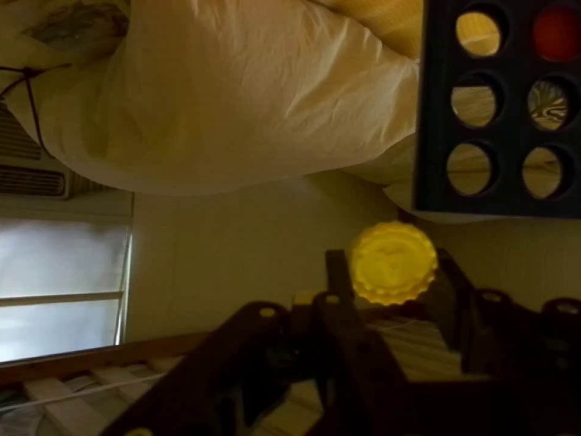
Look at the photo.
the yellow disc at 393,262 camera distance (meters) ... 0.15
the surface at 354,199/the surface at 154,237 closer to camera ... surface at 154,237
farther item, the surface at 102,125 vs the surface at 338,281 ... surface at 102,125
